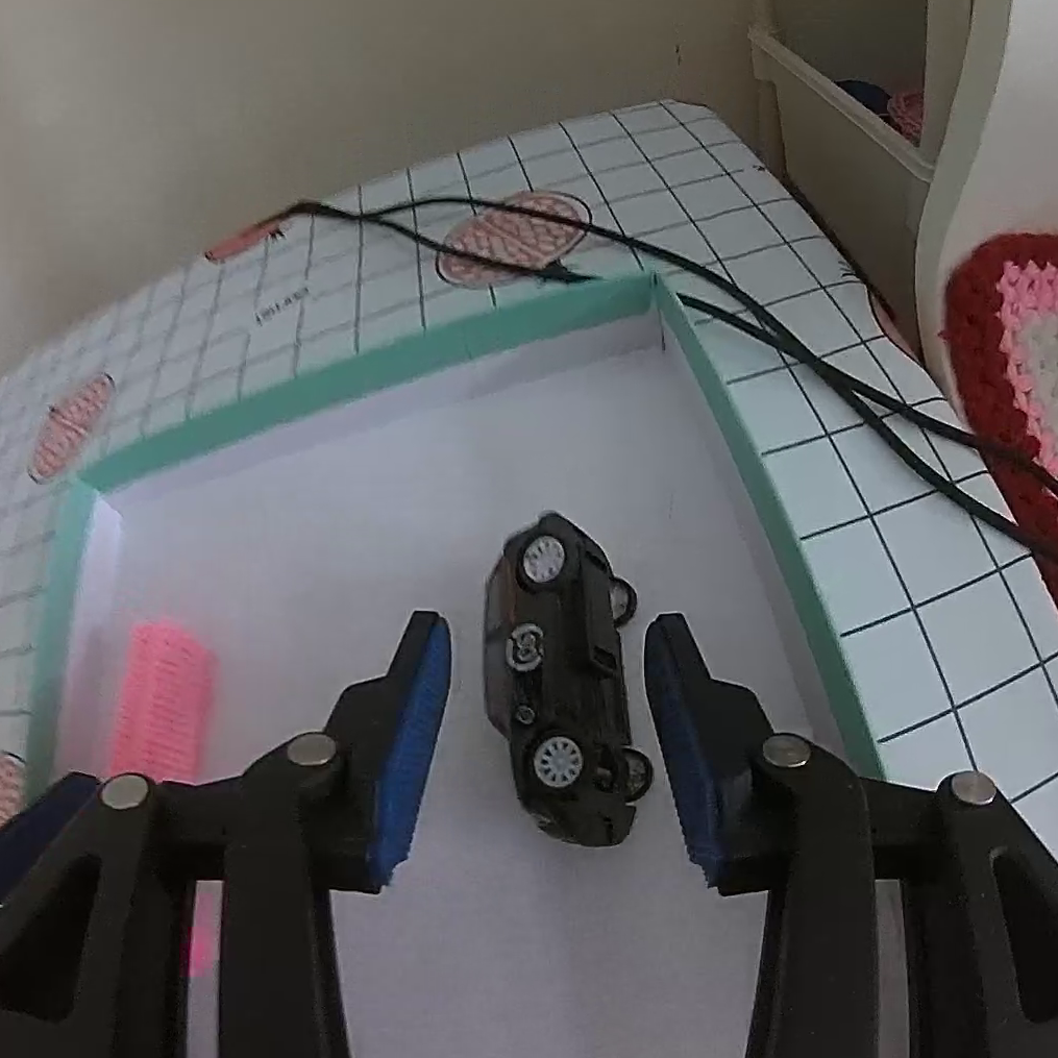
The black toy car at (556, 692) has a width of 2.9 cm.
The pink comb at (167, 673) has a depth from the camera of 15.5 cm.
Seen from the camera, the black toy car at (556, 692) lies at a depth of 12.1 cm.
